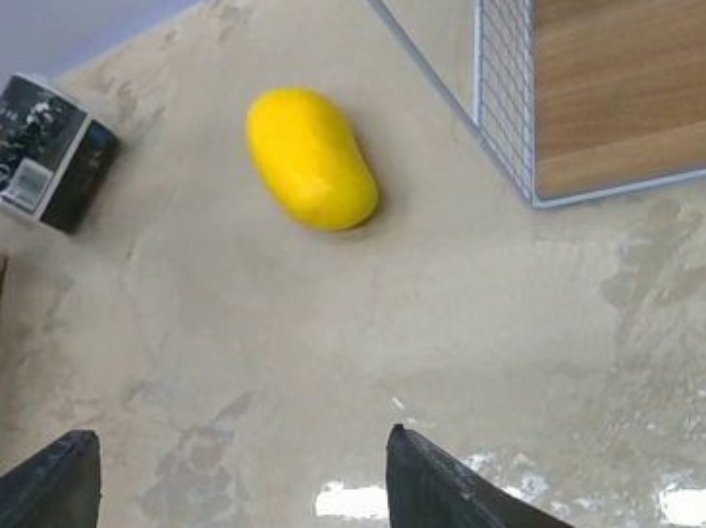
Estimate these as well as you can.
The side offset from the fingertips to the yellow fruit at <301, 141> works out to 3.4cm right.
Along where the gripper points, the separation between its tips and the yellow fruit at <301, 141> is 31.0cm.
